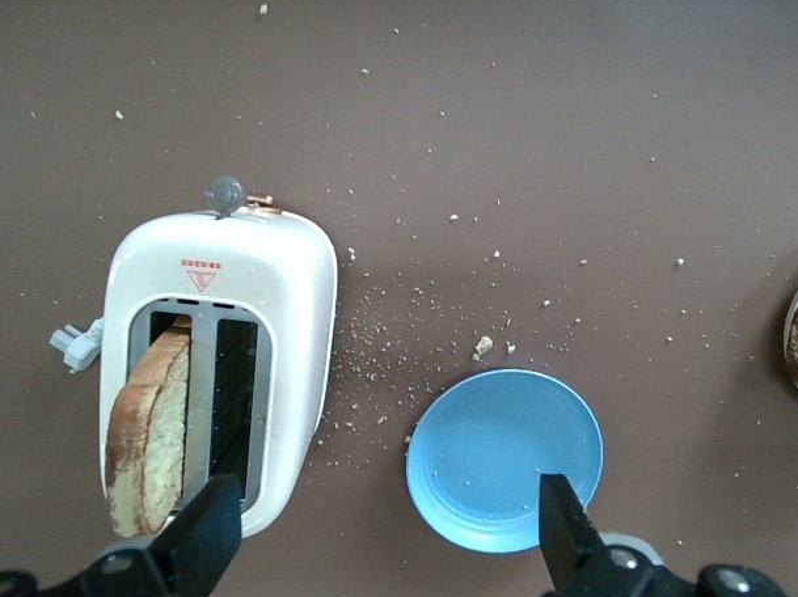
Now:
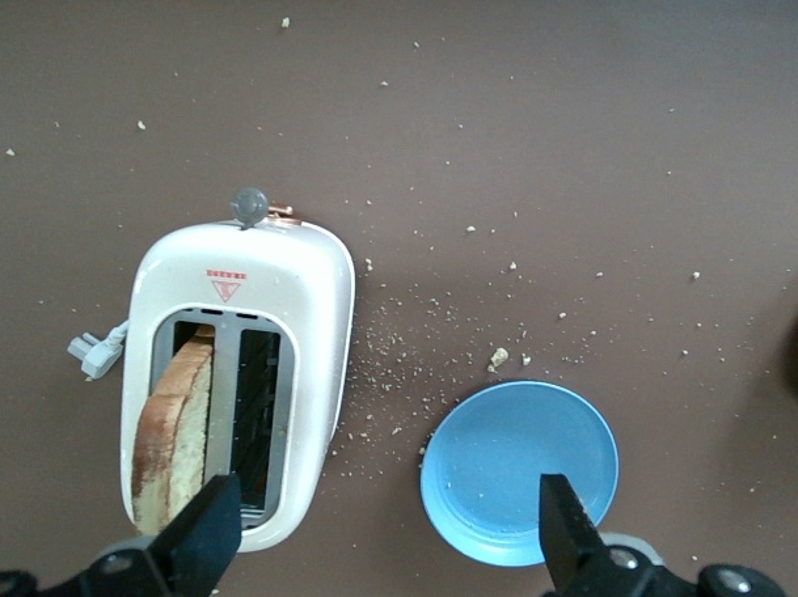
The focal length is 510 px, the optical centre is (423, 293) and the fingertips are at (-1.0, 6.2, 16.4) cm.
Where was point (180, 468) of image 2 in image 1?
[157, 458]
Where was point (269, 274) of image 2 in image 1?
[244, 263]
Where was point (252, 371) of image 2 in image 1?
[233, 360]
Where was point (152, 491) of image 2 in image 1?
[126, 481]
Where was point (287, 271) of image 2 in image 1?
[262, 260]
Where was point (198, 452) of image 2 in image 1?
[177, 442]
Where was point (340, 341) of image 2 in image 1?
[321, 330]
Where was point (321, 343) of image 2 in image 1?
[299, 333]
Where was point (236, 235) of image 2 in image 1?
[211, 224]
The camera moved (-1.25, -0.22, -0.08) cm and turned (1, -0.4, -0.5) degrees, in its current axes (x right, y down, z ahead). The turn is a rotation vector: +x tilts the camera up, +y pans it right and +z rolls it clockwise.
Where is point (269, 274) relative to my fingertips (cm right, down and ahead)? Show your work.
In image 1: (244, 263)
Lens distortion: small
Corrected for the turn = (244, 263) rotated by (-1, 0.4, 0.5) degrees = (248, 270)
Shift in x = 248 − 269 = -21 px
Pixels from centre = 248 − 423 = -175 px
Depth = (focal length × move right − pixels from centre × move ahead) / shift = (510 × (-1.25) − (-175) × (-0.08)) / (-21) = (-637.5 − 14) / (-21) = -651.5 / (-21) = 31.0 cm
Right of the camera = (x − centre x) × depth / focal length = (269 − 423) × 31.0 / 510 = -9.4 cm
Down from the camera = (y − centre y) × depth / focal length = (274 − 293) × 31.0 / 510 = -1.2 cm
Offset = (right, down, depth) − fingertips = (-9.4, -1.2, 31.0) − (-1.0, 6.2, 16.4) = (-8.4, -7.4, 14.6) cm
Between the fingers? no
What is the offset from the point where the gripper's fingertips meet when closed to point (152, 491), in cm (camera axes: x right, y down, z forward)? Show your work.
In image 1: (126, 481)
Lens distortion: small
Corrected for the turn = (126, 481) rotated by (-1, 0.4, 0.5) degrees = (127, 488)
Shift in x = 127 − 152 = -25 px
Pixels from centre = 127 − 423 = -296 px
Depth = (focal length × move right − pixels from centre × move ahead) / shift = (510 × (-1.25) − (-296) × (-0.08)) / (-25) = (-637.5 − 23.68) / (-25) = -661.18 / (-25) = 26.4 cm
Right of the camera ≈ -14.2 cm
Down from the camera ≈ 10.4 cm
Offset = (right, down, depth) − fingertips = (-14.2, 10.4, 26.4) − (-1.0, 6.2, 16.4) = (-13.2, 4.2, 10.0) cm
Between the fingers? no
